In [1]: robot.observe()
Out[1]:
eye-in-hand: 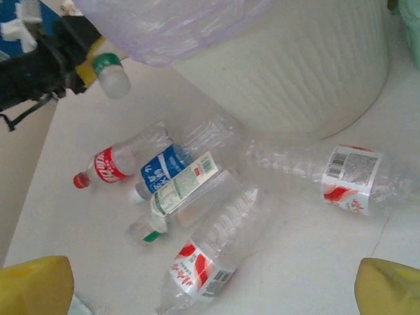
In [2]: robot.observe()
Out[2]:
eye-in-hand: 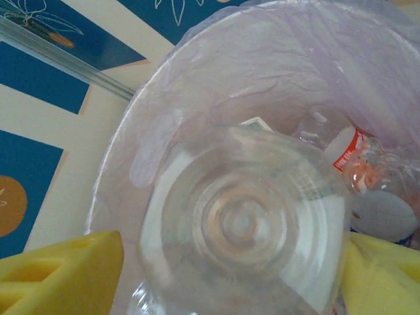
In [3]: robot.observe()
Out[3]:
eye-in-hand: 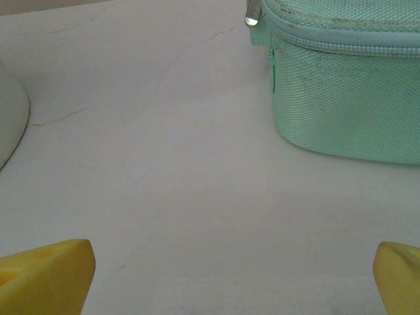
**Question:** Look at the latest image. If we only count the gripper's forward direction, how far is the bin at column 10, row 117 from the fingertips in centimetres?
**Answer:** 14.3

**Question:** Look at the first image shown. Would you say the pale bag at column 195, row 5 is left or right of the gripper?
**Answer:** left

